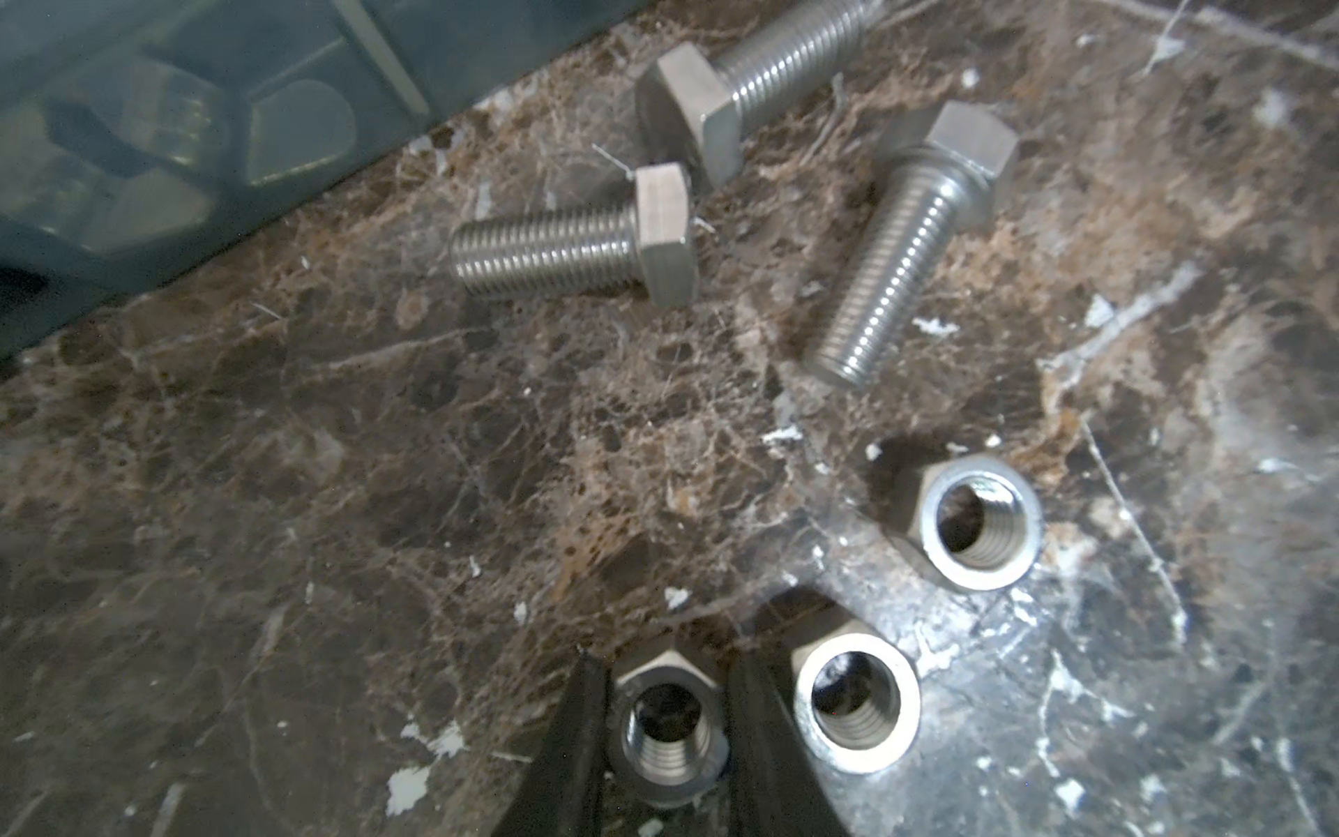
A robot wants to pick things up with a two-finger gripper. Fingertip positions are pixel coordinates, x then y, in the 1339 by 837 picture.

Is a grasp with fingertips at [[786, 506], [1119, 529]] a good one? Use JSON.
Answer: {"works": true}

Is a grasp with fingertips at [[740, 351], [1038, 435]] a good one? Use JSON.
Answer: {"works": false, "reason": "slips"}

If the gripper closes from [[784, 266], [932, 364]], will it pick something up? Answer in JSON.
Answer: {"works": true}

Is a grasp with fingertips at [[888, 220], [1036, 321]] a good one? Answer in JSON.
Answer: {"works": false, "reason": "finger_hits_object"}

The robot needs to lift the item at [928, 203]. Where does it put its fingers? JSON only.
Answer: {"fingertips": [[797, 229], [960, 326]]}

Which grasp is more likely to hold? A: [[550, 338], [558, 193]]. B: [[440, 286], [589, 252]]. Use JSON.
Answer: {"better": "A", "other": "finger_hits_object"}

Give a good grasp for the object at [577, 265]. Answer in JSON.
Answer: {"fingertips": [[575, 172], [578, 350]]}

